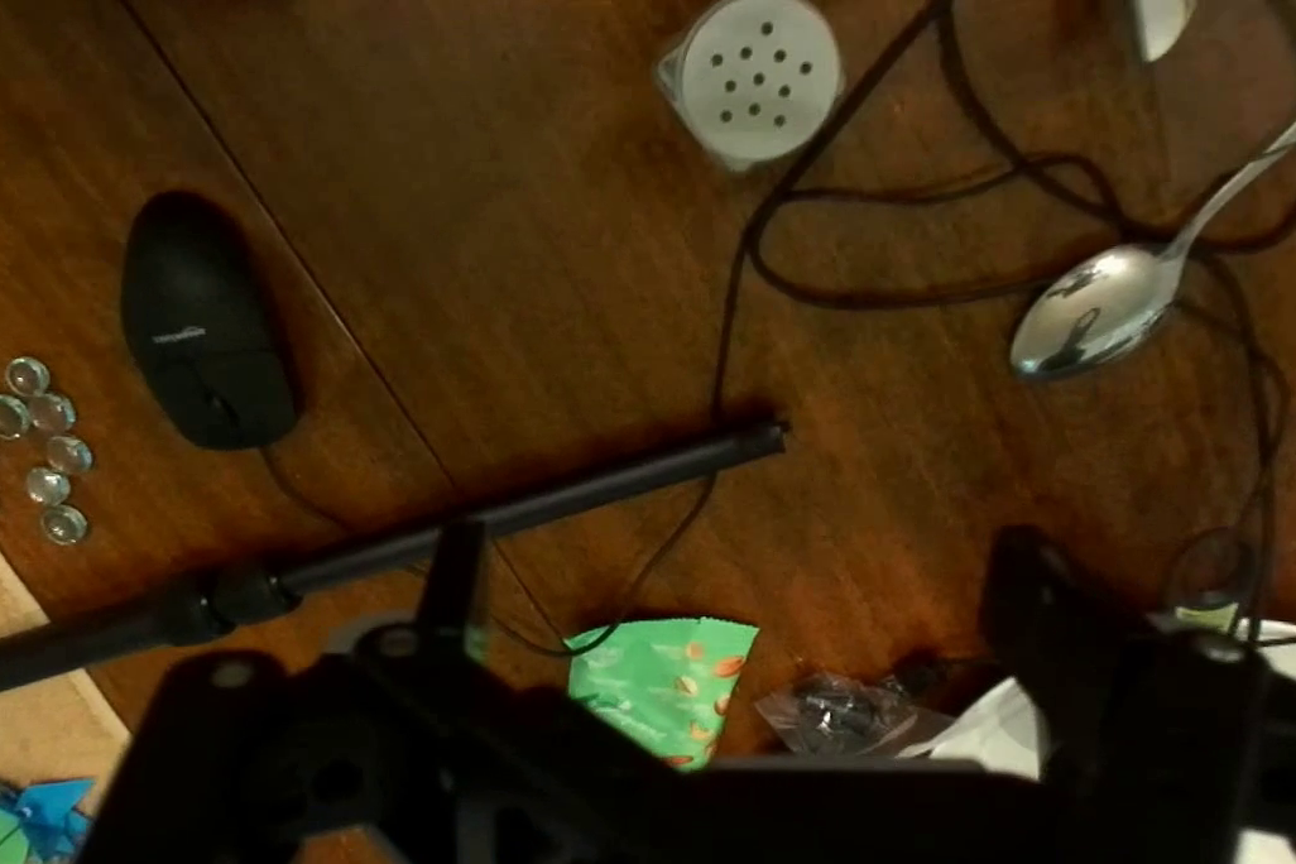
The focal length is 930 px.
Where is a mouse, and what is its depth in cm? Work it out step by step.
Pixel: (204, 322)
Opposite edges: (149, 202), (249, 447)
Size in the image = √((249 − 149)² + (447 − 202)²) = 265 px
Real size ≈ 10.5 cm
Depth = focal length × real size ÷ size in the image = 930 × 10.5 ÷ 265 = 36.8 cm
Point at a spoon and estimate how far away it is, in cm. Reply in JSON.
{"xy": [1100, 310], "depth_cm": 34.2}
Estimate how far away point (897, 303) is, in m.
0.355
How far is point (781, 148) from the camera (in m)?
0.308
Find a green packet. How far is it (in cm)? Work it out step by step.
Pixel: (665, 682)
Opposite edges: (567, 641), (728, 701)
Size in the image = √((728 − 567)² + (701 − 641)²) = 172 px
Real size ≈ 7.9 cm
Depth = focal length × real size ÷ size in the image = 930 × 7.9 ÷ 172 = 42.7 cm
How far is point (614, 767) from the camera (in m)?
0.087
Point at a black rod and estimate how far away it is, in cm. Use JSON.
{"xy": [551, 499], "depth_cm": 38.3}
